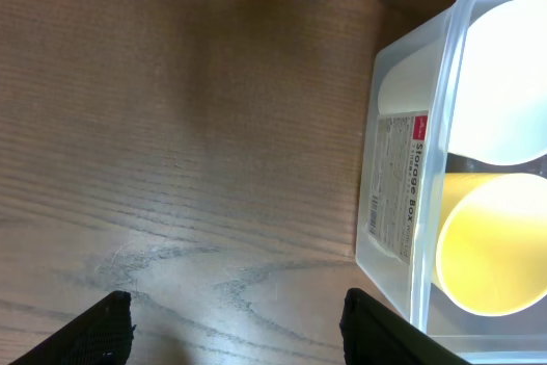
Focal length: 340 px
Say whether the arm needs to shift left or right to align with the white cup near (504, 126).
right
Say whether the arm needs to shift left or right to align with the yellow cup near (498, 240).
right
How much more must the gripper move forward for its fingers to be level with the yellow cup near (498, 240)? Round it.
~0.10 meters
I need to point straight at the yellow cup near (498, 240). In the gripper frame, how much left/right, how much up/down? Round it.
right by 0.16 meters; down by 0.04 meters
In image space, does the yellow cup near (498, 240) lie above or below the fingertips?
above
